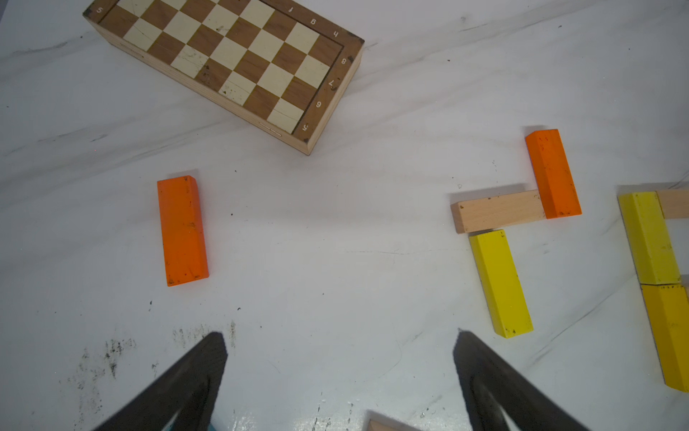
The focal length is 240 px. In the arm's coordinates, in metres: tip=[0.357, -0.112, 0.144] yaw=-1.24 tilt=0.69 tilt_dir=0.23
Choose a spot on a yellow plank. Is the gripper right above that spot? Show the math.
Yellow plank: pixel (510, 318)
Going straight down, the gripper lands at: (329, 300)
Offset right in the picture ≈ 0.165 m
Offset up in the picture ≈ -0.014 m
Picture right, in the arm's axes = (cos(yaw), sin(yaw)) = (cos(-1.24), sin(-1.24)) = (0.325, -0.946)
Picture up, in the arm's axes = (-sin(yaw), cos(yaw)) = (0.946, 0.325)
Move = offset right · picture right + offset up · picture up = 0.165 · (0.325, -0.946) + (-0.014) · (0.946, 0.325) = (0.040, -0.161) m
Target = tip + move = (0.357, -0.112) + (0.040, -0.161) = (0.397, -0.273) m
Distance to move = √(0.040² + (-0.161)²) = 0.166 m
Lined up (within 0.02 m)? 0.166 ≥ 0.02, so no
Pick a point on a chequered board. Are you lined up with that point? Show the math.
Chequered board: pixel (235, 43)
Going straight down, the gripper lands at: (329, 300)
Offset right in the picture ≈ -0.092 m
Offset up in the picture ≈ 0.224 m
Picture right, in the arm's axes = (cos(yaw), sin(yaw)) = (cos(-1.24), sin(-1.24)) = (0.325, -0.946)
Picture up, in the arm's axes = (-sin(yaw), cos(yaw)) = (0.946, 0.325)
Move = offset right · picture right + offset up · picture up = -0.092 · (0.325, -0.946) + 0.224 · (0.946, 0.325) = (0.182, 0.160) m
Target = tip + move = (0.357, -0.112) + (0.182, 0.160) = (0.539, 0.048) m
Distance to move = √(0.182² + 0.160²) = 0.242 m
Lined up (within 0.02 m)? 0.242 ≥ 0.02, so no
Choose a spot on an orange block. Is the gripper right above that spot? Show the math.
Orange block: pixel (178, 190)
Going straight down, the gripper lands at: (329, 300)
Offset right in the picture ≈ -0.137 m
Offset up in the picture ≈ 0.091 m
Picture right, in the arm's axes = (cos(yaw), sin(yaw)) = (cos(-1.24), sin(-1.24)) = (0.325, -0.946)
Picture up, in the arm's axes = (-sin(yaw), cos(yaw)) = (0.946, 0.325)
Move = offset right · picture right + offset up · picture up = -0.137 · (0.325, -0.946) + 0.091 · (0.946, 0.325) = (0.042, 0.159) m
Target = tip + move = (0.357, -0.112) + (0.042, 0.159) = (0.399, 0.047) m
Distance to move = √(0.042² + 0.159²) = 0.164 m
Lined up (within 0.02 m)? 0.164 ≥ 0.02, so no
